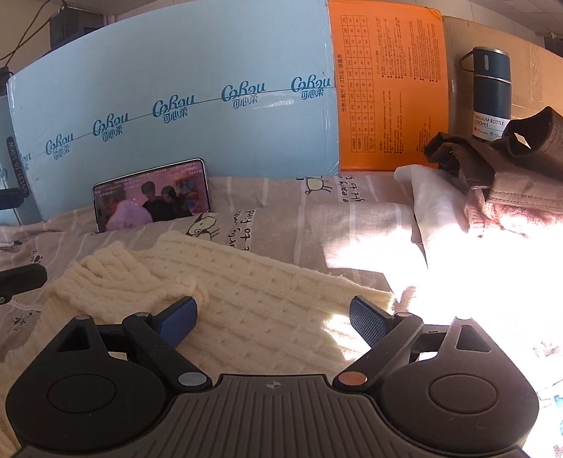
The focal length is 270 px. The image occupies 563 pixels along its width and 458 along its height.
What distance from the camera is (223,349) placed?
11.9 cm

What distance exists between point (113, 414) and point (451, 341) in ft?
0.301

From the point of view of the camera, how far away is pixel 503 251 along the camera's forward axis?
0.165m

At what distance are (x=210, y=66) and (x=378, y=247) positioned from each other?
0.888 ft

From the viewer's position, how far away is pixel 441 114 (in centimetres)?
35.1

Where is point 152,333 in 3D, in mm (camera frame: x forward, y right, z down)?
(71, -39, 32)

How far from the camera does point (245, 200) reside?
31.7cm

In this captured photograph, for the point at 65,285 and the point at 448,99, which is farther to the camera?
the point at 448,99

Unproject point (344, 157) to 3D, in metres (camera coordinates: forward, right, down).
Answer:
(0.413, 0.100, -0.114)

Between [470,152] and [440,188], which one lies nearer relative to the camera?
[470,152]

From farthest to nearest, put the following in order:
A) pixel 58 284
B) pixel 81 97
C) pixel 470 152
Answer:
1. pixel 81 97
2. pixel 470 152
3. pixel 58 284

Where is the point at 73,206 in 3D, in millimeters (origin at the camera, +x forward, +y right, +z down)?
(303, -294, -34)

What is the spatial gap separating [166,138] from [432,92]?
391 millimetres

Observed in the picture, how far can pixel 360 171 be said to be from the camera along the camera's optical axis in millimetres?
415

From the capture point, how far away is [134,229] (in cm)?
28.5

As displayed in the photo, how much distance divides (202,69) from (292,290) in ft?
0.886

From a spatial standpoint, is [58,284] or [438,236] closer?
[58,284]

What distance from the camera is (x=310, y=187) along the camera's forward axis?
33.3 cm

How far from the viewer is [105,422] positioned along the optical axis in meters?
0.035

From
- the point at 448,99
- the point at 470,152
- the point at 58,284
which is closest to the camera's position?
the point at 58,284

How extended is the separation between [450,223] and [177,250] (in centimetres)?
23.1

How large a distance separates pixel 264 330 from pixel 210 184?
233 mm

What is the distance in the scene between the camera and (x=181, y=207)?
314 mm
